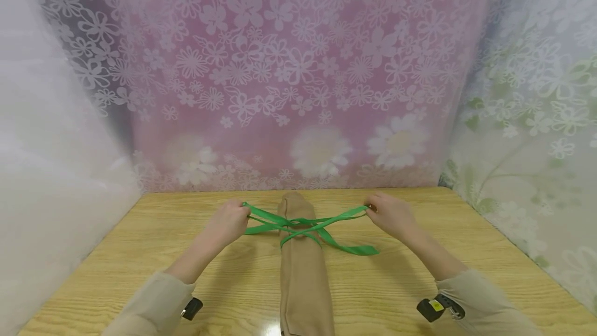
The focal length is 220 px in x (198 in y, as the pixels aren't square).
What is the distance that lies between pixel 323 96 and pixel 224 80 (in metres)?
0.243

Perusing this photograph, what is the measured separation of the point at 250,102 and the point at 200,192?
1.188 ft

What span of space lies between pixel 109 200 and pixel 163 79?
0.364 meters

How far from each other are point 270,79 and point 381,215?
414mm

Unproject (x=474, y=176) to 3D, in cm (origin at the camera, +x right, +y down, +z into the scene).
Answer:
(52.0, 2.6, 64.0)

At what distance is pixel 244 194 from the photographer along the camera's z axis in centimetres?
70.2

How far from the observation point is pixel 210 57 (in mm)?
502

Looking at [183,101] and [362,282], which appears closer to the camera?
[362,282]

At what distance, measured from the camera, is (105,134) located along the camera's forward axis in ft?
1.812

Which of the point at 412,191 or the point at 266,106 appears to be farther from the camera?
the point at 412,191

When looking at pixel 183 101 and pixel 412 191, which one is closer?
pixel 183 101

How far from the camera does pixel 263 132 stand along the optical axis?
0.605 m

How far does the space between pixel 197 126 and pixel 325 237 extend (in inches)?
17.88

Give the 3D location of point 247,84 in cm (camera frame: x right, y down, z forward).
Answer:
(-11.1, -22.7, 55.1)

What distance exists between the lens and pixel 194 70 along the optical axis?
1.684ft

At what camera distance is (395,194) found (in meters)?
0.700

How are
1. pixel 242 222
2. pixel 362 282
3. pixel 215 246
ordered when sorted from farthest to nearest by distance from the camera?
1. pixel 362 282
2. pixel 242 222
3. pixel 215 246

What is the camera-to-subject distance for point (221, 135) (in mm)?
612

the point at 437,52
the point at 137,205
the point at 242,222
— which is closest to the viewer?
the point at 242,222

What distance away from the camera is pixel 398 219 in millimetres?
380

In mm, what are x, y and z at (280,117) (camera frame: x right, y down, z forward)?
(-31, -147, 581)

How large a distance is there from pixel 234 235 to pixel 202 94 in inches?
15.18

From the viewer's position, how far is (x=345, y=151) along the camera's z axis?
0.657m
